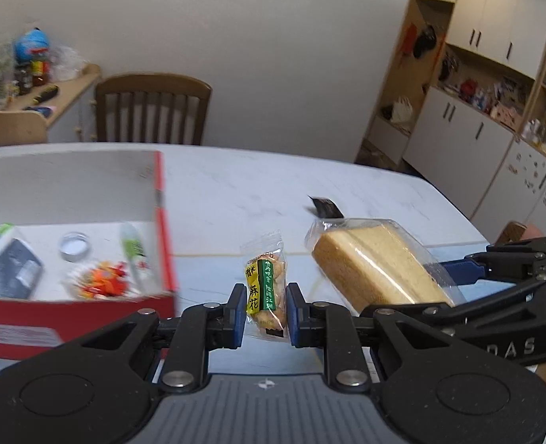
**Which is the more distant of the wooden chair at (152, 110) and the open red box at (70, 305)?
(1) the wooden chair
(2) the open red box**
1

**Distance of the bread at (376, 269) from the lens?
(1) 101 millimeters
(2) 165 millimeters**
2

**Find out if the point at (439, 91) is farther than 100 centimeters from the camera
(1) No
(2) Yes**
2

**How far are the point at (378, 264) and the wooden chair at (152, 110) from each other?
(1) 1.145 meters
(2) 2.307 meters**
1

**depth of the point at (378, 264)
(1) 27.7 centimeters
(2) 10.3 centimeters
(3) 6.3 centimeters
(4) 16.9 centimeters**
4

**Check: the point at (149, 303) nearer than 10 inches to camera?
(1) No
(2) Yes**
2

